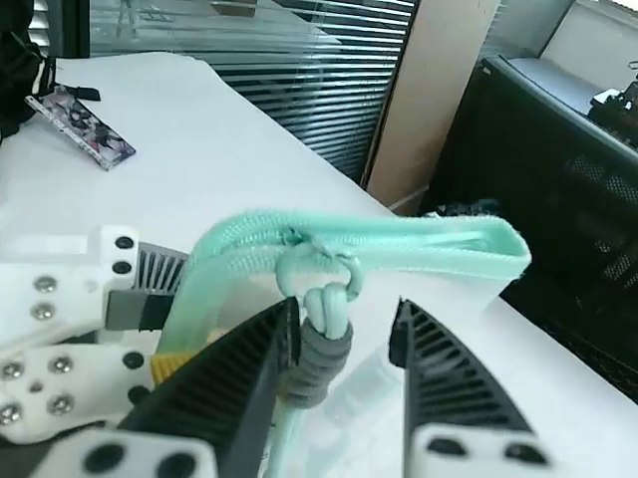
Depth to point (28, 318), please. approximately 12.6 centimetres
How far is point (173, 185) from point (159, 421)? approximately 42.1 centimetres
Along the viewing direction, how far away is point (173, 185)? approximately 47.4 centimetres
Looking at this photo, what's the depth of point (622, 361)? approximately 55.9 centimetres
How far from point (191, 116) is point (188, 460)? approximately 58.1 centimetres
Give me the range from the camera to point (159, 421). approximately 8.4 centimetres
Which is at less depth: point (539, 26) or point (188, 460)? point (188, 460)
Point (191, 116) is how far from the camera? approximately 59.6 centimetres
